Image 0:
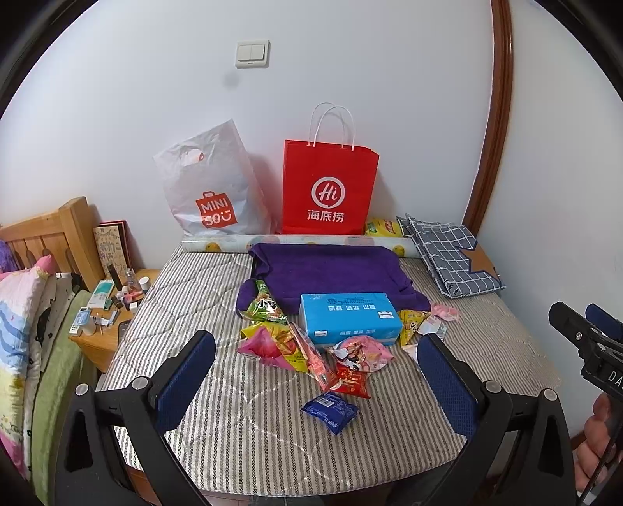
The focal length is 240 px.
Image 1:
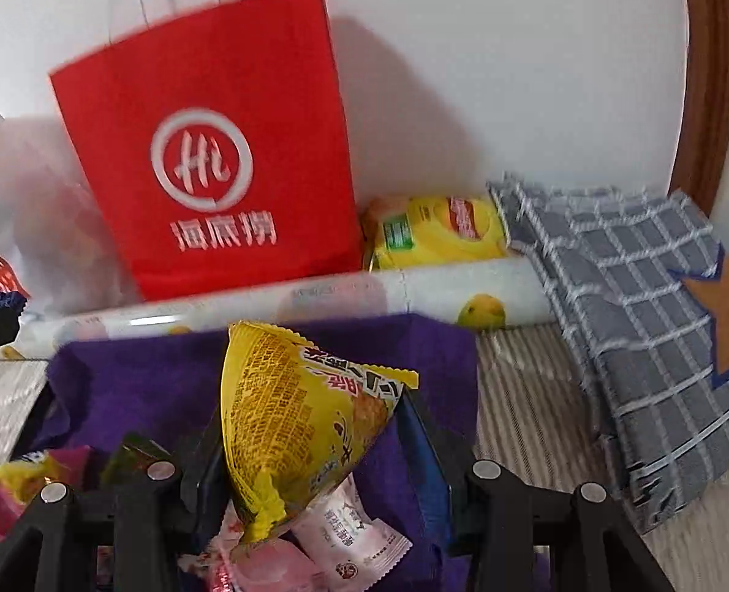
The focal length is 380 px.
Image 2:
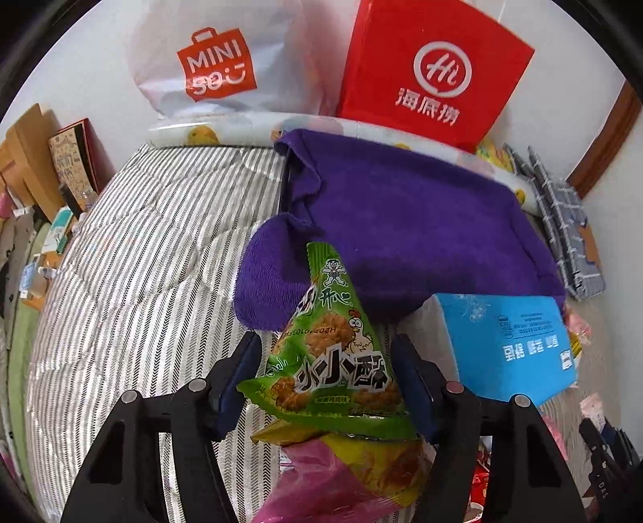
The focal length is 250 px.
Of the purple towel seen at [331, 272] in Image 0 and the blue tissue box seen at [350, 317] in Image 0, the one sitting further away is the purple towel.
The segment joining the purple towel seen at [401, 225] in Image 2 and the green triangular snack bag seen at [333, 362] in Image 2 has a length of 18.6 cm.
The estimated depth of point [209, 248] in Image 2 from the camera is 18.8 cm.
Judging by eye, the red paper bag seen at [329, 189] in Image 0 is 59.0 cm from the camera.
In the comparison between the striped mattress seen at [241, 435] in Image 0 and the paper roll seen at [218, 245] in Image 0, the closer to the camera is the striped mattress.
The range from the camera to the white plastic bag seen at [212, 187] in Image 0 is 50.2 cm.
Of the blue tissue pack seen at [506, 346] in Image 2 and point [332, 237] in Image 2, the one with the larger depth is point [332, 237] in Image 2.
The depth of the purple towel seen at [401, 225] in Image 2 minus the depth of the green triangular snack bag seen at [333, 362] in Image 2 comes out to 15.1 cm.
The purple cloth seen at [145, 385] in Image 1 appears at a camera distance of 27.8 cm.
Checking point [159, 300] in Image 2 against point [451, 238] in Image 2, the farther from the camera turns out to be point [451, 238] in Image 2.
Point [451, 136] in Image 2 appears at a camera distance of 30.2 cm.
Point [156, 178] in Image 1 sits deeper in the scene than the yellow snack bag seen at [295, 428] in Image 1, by 17.7 cm.
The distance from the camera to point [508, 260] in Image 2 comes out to 24.4 cm.
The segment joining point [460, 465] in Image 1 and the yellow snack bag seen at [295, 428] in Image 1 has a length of 4.1 cm.
